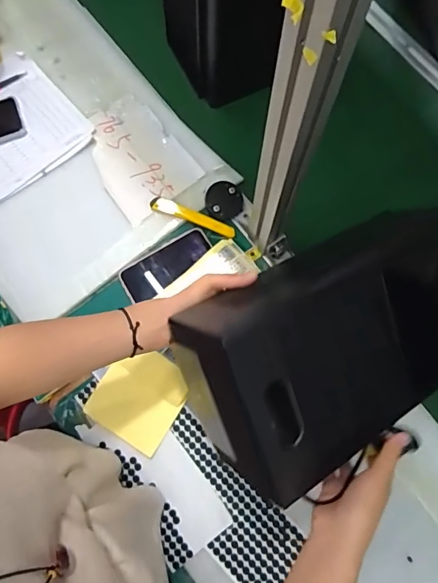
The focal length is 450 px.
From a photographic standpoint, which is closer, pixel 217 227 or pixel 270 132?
pixel 270 132

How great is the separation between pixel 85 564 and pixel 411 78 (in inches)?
34.07

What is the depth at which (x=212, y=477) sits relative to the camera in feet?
2.035

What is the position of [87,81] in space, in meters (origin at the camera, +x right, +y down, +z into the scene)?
(-0.229, -0.368, 0.786)

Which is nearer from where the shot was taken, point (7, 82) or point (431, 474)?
point (431, 474)

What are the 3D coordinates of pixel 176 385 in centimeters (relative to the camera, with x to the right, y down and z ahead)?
(-5.9, 13.2, 63.1)

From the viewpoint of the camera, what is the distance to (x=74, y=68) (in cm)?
79.2

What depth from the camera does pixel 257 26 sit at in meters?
0.680

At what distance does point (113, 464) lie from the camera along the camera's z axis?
0.592m

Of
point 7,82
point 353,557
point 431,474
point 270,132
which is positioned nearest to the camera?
point 353,557

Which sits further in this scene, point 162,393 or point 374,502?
point 162,393

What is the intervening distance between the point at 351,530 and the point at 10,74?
0.850m

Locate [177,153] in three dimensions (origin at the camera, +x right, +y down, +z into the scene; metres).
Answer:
(-0.068, -0.228, 0.740)

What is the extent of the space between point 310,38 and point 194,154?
0.443m

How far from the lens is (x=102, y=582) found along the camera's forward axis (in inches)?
13.84

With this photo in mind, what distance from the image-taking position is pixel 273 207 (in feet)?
1.769

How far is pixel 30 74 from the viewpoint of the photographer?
784 mm

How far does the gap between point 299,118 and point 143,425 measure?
453 millimetres

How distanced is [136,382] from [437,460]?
1.407ft

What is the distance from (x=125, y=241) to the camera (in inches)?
27.78

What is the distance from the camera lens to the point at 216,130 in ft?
2.624

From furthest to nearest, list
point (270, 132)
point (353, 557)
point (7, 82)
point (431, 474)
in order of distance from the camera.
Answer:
point (7, 82)
point (431, 474)
point (270, 132)
point (353, 557)

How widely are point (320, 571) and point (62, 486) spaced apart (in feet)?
0.764
